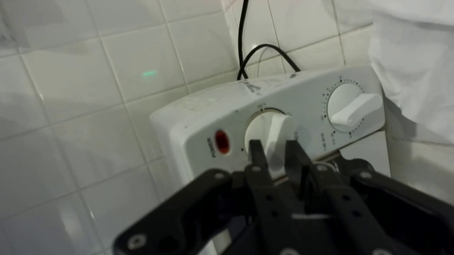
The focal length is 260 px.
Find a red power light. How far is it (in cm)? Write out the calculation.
Pixel: (222, 141)
Edge pixels: (220, 130), (224, 153)
Size in pixels = √((224 - 220)² + (153 - 130)²) = 23 px
True size ≈ 1.7 cm
Distance = focal length × true size / size in pixels = 260 × 1.7 / 23 = 19.2 cm
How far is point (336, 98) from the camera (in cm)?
20.4
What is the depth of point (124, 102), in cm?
44.7
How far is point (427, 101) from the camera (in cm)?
18.5
